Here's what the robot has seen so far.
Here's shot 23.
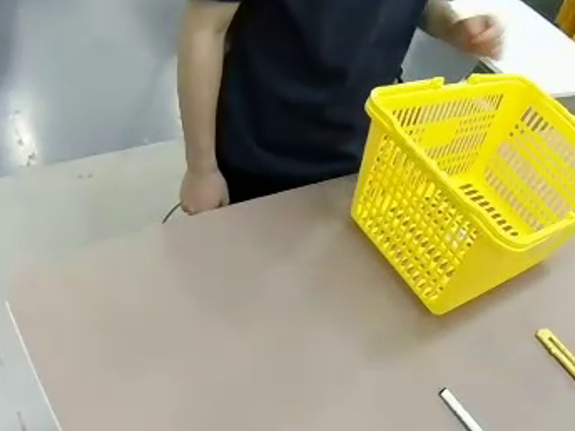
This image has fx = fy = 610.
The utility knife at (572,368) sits 733 millimetres from the camera.
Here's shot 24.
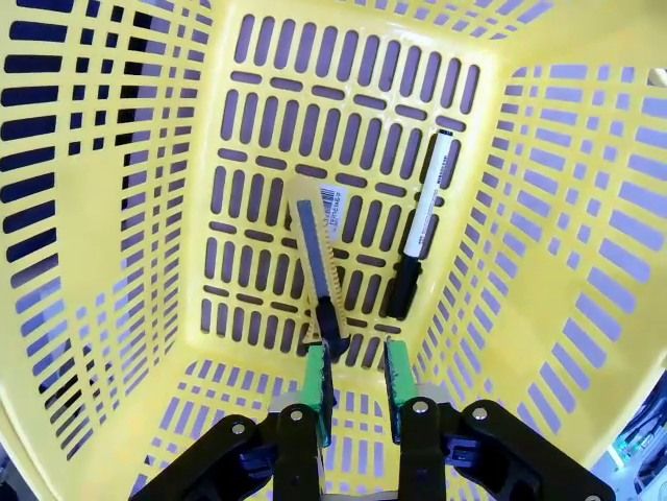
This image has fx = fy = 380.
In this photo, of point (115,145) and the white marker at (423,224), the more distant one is the white marker at (423,224).
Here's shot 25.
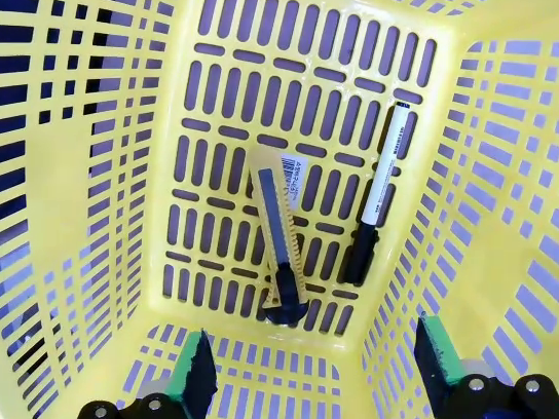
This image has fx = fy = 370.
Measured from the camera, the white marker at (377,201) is 253 millimetres away.
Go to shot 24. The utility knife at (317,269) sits 267 millimetres from the camera.
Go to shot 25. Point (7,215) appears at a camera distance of 129 millimetres.
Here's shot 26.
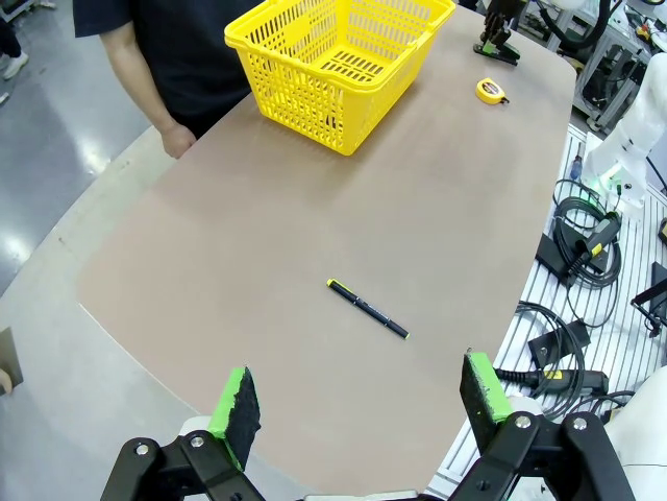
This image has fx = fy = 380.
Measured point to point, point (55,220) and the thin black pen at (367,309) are 1780 millimetres apart.
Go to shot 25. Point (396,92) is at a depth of 238 millimetres.
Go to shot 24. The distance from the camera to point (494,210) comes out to 212 millimetres.
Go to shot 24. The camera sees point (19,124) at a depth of 96 millimetres.
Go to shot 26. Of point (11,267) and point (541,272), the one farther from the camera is point (11,267).
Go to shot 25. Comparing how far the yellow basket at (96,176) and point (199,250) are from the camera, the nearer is the yellow basket at (96,176).
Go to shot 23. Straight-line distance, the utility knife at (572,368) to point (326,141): 516 millimetres.
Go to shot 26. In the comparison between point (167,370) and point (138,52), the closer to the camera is point (167,370).
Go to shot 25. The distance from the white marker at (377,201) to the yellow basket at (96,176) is 182 millimetres.
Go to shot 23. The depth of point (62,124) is 2136 millimetres.
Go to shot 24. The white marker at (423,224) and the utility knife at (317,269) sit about 80 millimetres from each other.
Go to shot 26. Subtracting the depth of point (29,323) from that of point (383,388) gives -824 millimetres.
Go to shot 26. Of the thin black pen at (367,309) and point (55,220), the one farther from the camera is point (55,220).
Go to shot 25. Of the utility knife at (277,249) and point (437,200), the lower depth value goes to point (437,200).
